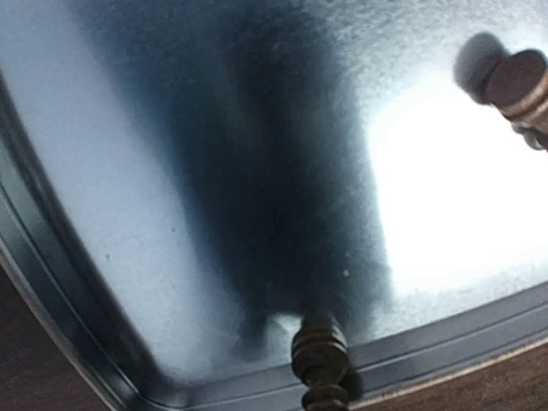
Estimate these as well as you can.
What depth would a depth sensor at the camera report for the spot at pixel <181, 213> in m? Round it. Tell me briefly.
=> 0.09 metres or so.
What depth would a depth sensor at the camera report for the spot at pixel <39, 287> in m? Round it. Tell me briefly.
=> 0.09 metres or so.
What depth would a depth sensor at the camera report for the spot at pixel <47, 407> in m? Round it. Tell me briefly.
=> 0.12 metres or so.
